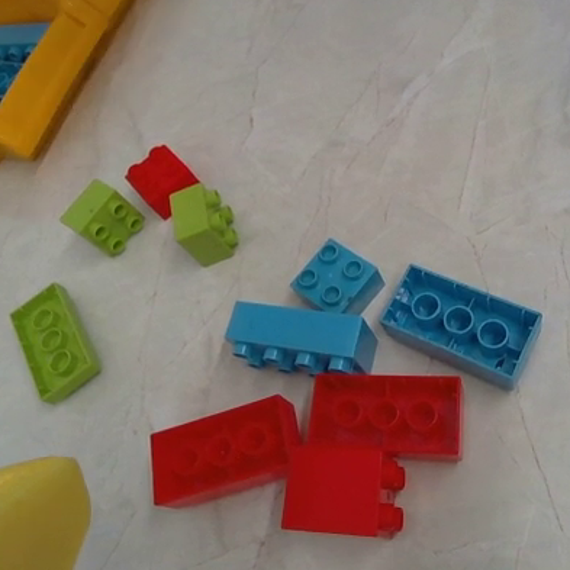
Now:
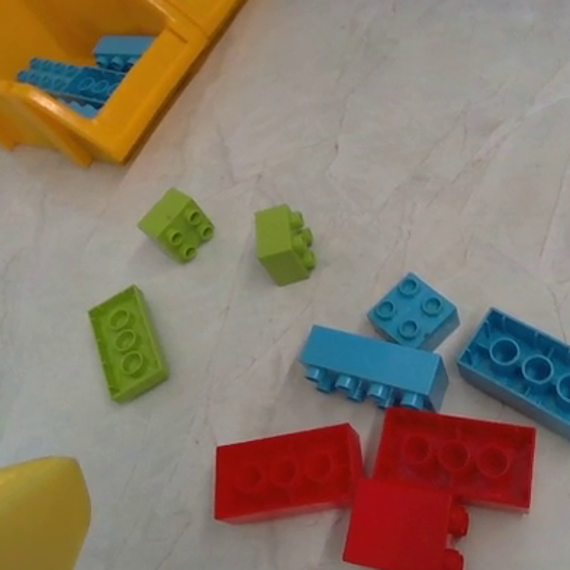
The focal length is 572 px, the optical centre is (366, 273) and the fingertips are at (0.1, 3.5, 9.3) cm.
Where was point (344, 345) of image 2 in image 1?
[269, 318]
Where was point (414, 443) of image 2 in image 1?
[344, 406]
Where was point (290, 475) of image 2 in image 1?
[226, 452]
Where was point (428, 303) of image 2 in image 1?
[349, 267]
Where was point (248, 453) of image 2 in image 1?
[182, 436]
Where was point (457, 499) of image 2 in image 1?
[391, 455]
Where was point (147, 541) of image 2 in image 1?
[94, 536]
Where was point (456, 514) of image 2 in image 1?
[388, 470]
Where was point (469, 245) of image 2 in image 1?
[388, 206]
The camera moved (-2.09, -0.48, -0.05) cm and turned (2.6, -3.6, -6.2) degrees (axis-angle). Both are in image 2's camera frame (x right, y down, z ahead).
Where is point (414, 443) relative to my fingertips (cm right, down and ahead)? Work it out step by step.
Same point in image 1: (344, 406)
Lens distortion: small
Corrected for the turn = (344, 406) rotated by (-2.6, 3.6, 6.2) degrees = (364, 432)
Disparity in x = 364 − 414 = -50 px
Pixels from centre = 364 − 366 = -2 px
Depth = (focal length × move right − pixels from centre × move ahead) ÷ disparity = (572 × (-2.09) − (-2) × (-0.05)) ÷ (-50) = (-1195.48 − 0.1) ÷ (-50) = -1195.58 ÷ (-50) = 23.9 cm
Right of the camera = (x − centre x) × depth ÷ focal length = (414 − 366) × 23.9 ÷ 572 = 2.0 cm
Down from the camera = (y − centre y) × depth ÷ focal length = (443 − 273) × 23.9 ÷ 572 = 7.1 cm
Offset = (right, down, depth) − fingertips = (2.0, 7.1, 23.9) − (0.1, 3.5, 9.3) = (1.9, 3.6, 14.6) cm
If I closed now, would that point be between the fingertips? no
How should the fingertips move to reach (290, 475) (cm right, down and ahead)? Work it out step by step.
Same point in image 1: (226, 452)
Lens distortion: small
Corrected for the turn = (226, 452) rotated by (-2.6, 3.6, 6.2) degrees = (242, 464)
Disparity in x = 242 − 290 = -48 px
Pixels from centre = 242 − 366 = -124 px
Depth = (focal length × move right − pixels from centre × move ahead) ÷ disparity = (572 × (-2.09) − (-124) × (-0.05)) ÷ (-48) = (-1195.48 − 6.2) ÷ (-48) = -1201.68 ÷ (-48) = 25.0 cm
Right of the camera = (x − centre x) × depth ÷ focal length = (290 − 366) × 25.0 ÷ 572 = -3.3 cm
Down from the camera = (y − centre y) × depth ÷ focal length = (475 − 273) × 25.0 ÷ 572 = 8.8 cm
Offset = (right, down, depth) − fingertips = (-3.3, 8.8, 25.0) − (0.1, 3.5, 9.3) = (-3.4, 5.3, 15.7) cm
If I closed now, would that point be between the fingertips? no
